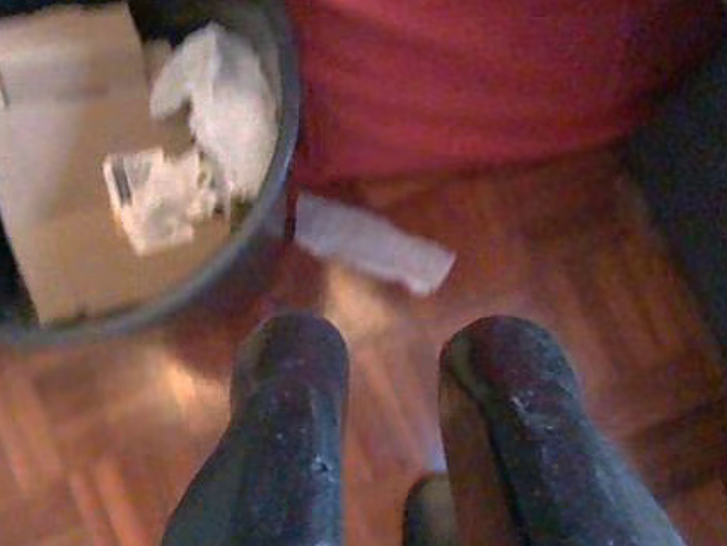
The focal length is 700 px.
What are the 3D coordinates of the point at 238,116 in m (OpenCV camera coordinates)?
(-0.093, -0.114, 0.511)

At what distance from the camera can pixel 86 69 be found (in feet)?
1.750

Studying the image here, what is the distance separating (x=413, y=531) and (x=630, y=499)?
1.897 ft

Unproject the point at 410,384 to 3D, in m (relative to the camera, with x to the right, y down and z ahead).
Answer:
(0.044, 0.107, 0.654)

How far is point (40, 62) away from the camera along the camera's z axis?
516 millimetres

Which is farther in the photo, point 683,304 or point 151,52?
point 683,304

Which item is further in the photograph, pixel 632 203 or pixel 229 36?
pixel 632 203

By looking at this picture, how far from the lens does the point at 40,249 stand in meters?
0.540

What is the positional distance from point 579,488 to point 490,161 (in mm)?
635

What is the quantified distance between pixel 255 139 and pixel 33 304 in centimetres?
22.0

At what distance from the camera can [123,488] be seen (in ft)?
2.059

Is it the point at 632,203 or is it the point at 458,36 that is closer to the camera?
the point at 458,36

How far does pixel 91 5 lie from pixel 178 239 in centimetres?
19.0

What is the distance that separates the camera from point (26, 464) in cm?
63.2

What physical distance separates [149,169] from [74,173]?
0.194 feet

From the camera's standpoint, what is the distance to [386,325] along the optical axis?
665 millimetres

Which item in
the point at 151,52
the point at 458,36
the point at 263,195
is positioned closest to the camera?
the point at 263,195

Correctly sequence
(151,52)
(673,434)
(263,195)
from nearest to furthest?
1. (263,195)
2. (151,52)
3. (673,434)

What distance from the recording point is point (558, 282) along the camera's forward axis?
2.214ft

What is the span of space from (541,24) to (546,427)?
48.9 centimetres

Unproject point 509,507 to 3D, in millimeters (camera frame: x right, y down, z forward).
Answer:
(14, 22, 65)

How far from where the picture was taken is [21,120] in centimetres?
52.8

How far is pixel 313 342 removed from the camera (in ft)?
0.299
